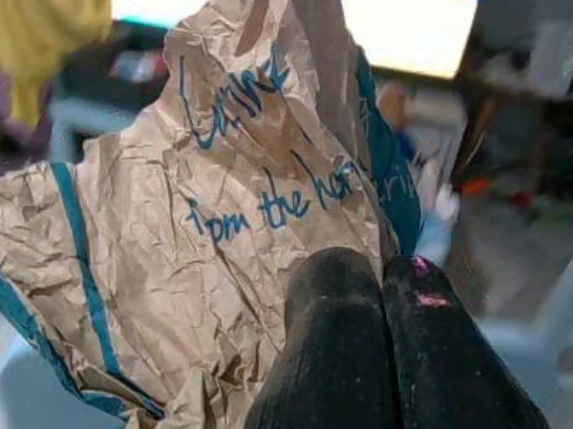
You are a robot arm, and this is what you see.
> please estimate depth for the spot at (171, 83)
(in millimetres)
144 mm
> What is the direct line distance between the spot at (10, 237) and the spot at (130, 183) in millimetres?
32 mm
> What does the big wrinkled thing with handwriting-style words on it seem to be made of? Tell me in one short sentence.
It seems to be made of brown paper.
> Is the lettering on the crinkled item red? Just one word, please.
No
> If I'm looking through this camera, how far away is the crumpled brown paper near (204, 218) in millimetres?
136 mm
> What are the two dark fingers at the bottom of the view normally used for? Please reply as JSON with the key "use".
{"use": "gripping and holding objects"}
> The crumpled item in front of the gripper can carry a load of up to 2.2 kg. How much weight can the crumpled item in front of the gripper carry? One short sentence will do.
It can carry up to 2.2 kg.
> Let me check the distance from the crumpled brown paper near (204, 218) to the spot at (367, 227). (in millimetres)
43 mm
